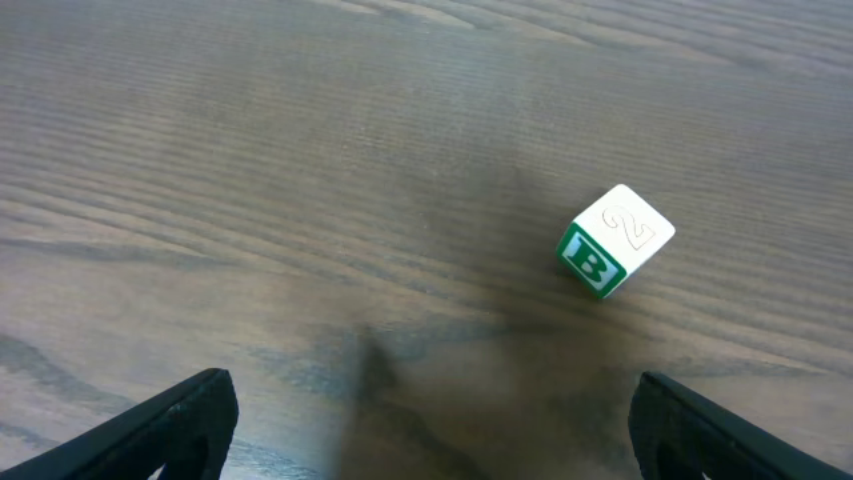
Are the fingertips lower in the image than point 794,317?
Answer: Yes.
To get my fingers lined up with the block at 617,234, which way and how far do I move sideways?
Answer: 75 millimeters to the right.
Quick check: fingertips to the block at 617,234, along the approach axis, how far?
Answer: 85 millimeters.
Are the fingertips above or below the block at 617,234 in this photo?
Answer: Below.
